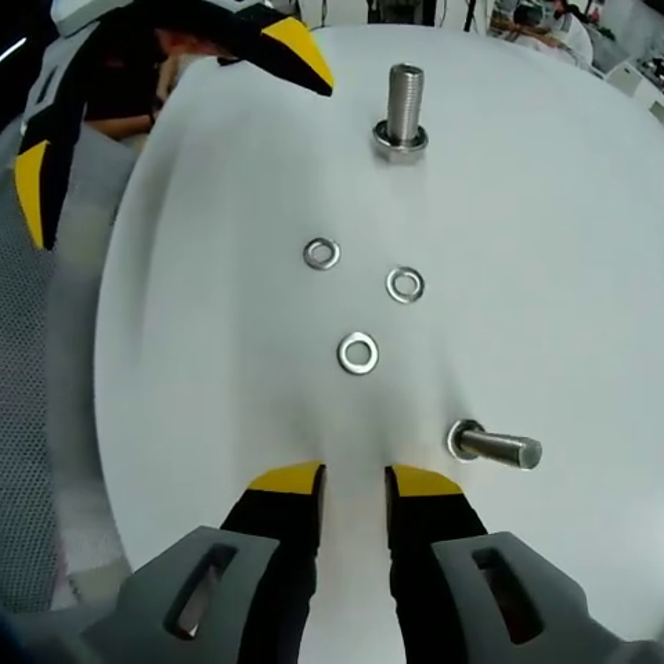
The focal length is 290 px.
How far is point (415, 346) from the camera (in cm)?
13.5
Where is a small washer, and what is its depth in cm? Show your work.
Pixel: (356, 338)
Edge pixels: (358, 332), (358, 374)
Apparent span = 374 - 332 = 42 px
True span: about 1.9 cm
Distance from the camera = focal length * true span / apparent span = 290 * 1.9 / 42 = 13.1 cm
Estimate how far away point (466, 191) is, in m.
0.16
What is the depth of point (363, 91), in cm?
19.3
